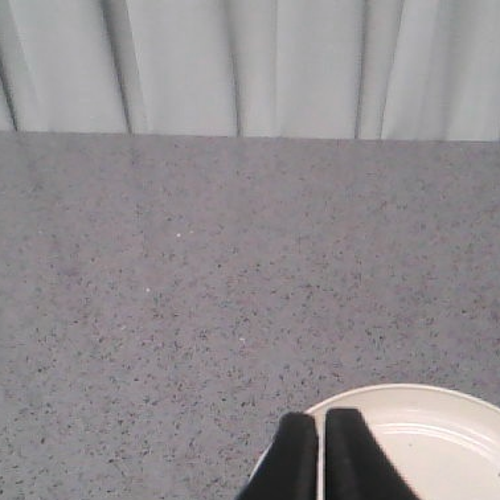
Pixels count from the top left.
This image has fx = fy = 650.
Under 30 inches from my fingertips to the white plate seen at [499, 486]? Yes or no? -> Yes.
